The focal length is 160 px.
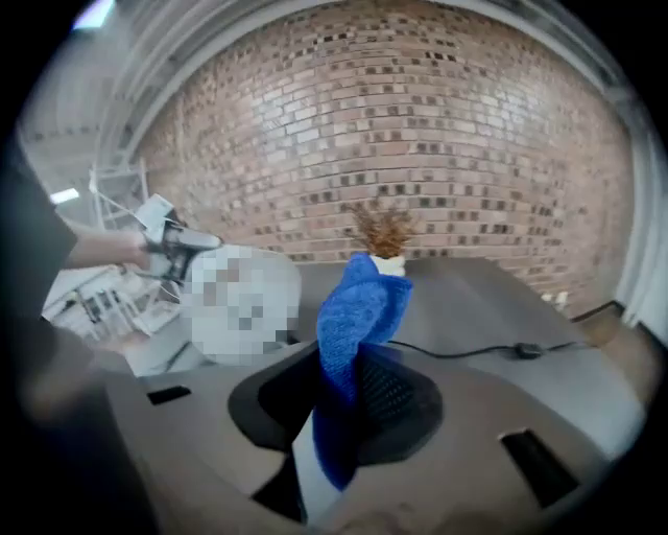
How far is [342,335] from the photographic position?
9.8 centimetres

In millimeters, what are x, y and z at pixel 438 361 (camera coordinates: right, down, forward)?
(179, 167, 215)

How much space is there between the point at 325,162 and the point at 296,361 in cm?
78.7

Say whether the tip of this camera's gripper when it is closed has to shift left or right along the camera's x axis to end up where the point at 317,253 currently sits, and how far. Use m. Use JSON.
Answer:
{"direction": "left", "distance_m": 0.084}

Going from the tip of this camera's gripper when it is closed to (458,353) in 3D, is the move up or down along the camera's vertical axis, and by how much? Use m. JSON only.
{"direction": "down", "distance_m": 0.107}

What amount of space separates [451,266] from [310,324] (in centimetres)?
53.6

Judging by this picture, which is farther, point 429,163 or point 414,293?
point 429,163

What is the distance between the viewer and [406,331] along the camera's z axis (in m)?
0.294

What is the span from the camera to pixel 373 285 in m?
0.113

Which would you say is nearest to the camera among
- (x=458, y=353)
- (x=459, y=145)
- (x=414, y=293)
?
(x=458, y=353)

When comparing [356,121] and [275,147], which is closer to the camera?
[356,121]

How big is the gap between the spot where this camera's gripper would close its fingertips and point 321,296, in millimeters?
378

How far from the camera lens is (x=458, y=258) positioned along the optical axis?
0.563m

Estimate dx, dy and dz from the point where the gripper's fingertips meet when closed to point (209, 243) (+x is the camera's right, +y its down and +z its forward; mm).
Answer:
(-221, -89, 134)

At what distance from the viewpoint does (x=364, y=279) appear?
0.377 ft

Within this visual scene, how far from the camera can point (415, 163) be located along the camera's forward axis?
0.574 m

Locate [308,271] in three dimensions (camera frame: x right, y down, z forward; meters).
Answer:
(-0.113, 0.031, 0.670)

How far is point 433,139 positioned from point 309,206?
0.663 metres

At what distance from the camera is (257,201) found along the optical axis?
0.812m

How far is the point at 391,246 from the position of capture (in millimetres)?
420

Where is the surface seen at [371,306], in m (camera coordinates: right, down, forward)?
(0.026, 0.030, 0.108)

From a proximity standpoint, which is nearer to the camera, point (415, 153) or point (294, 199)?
point (415, 153)

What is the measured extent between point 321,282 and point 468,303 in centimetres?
45.4

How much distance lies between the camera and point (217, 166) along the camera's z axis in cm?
77.6

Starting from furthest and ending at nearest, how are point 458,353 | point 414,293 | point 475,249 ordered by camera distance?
point 475,249 → point 414,293 → point 458,353

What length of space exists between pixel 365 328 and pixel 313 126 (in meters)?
0.861

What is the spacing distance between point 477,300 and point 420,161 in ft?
1.951
